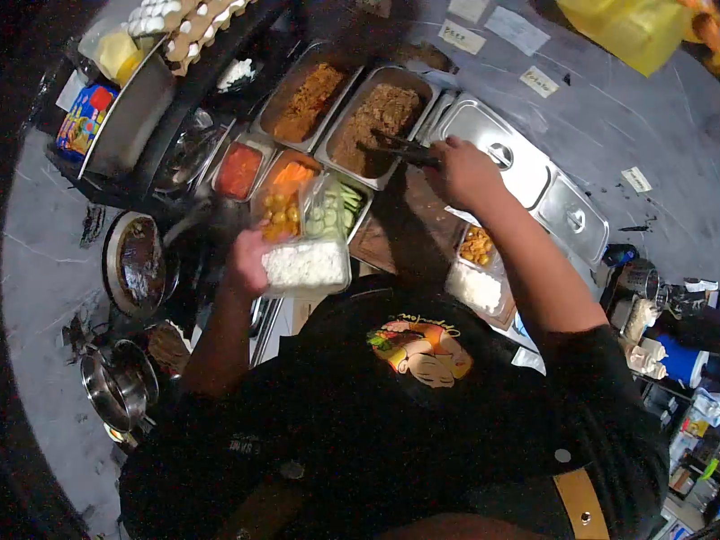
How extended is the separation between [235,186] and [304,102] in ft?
0.934

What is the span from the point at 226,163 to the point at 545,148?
2.608 ft

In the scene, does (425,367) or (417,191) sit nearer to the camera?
(425,367)

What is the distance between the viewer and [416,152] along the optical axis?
22.18 inches

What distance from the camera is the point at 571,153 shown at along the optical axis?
477 millimetres

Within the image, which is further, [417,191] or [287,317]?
[287,317]

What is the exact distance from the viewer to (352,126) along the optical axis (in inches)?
23.76

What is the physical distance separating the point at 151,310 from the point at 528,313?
2.769ft

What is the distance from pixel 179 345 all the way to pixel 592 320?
2.908 feet

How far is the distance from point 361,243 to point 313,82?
0.464 meters

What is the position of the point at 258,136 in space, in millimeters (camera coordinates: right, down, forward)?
(-276, -352, 639)

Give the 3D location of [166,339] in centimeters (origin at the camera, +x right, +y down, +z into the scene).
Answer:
(-54.0, 18.9, 60.9)

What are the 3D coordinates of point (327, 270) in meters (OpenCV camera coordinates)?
(-0.059, 0.002, 0.505)

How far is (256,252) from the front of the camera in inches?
19.63

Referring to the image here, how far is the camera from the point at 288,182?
2.407 feet

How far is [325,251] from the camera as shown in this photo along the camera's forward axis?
507 mm

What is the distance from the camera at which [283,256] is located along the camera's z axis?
508mm

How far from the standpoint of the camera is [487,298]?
25.60 inches

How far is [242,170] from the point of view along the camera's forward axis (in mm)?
602

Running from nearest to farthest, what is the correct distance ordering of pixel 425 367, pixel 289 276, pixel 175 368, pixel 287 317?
pixel 425 367 < pixel 289 276 < pixel 175 368 < pixel 287 317

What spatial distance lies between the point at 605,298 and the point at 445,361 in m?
0.881

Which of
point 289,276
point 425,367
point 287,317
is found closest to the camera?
point 425,367

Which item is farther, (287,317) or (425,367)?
(287,317)
